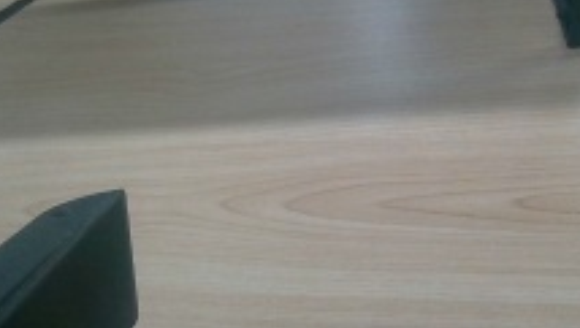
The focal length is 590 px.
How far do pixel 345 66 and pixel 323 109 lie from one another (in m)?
0.040

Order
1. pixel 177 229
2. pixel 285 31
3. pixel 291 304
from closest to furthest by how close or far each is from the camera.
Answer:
pixel 291 304
pixel 177 229
pixel 285 31

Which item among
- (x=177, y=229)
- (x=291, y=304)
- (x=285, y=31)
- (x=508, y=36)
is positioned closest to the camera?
(x=291, y=304)

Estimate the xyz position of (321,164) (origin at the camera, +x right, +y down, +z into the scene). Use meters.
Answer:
(0.012, 0.000, 0.214)

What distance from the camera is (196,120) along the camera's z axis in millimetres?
263

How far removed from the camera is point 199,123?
26.1cm

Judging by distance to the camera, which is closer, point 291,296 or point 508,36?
point 291,296

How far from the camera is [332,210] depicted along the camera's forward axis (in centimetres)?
19.1

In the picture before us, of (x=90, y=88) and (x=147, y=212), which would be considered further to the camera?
(x=90, y=88)

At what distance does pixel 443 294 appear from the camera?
0.497 feet

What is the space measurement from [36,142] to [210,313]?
157 millimetres

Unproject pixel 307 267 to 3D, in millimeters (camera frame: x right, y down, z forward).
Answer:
(5, 30, 171)

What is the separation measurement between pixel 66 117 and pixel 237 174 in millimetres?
120

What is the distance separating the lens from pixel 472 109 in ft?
0.726

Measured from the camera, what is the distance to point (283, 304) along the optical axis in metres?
0.162

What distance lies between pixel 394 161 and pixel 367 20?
0.138 meters

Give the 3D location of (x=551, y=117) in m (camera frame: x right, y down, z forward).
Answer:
(0.095, -0.017, 0.207)

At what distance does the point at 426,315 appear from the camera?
0.147m

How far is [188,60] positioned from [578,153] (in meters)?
0.209

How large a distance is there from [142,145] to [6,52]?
202 millimetres

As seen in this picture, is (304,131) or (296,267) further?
(304,131)

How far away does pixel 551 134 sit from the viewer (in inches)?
7.82

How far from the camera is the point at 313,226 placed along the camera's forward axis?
0.186 meters
